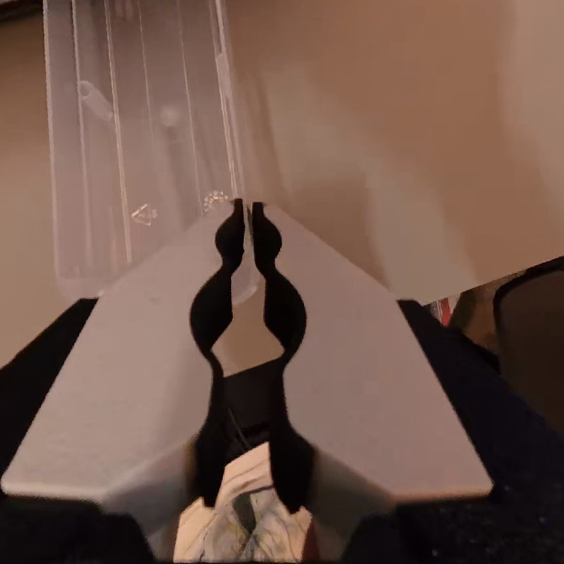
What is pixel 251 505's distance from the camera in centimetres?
40.0

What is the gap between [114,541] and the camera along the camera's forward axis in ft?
0.193

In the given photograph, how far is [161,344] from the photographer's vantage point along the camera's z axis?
0.282ft

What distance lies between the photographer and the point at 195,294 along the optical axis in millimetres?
97

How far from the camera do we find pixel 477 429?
0.075m

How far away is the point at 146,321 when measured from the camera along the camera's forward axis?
0.090 m
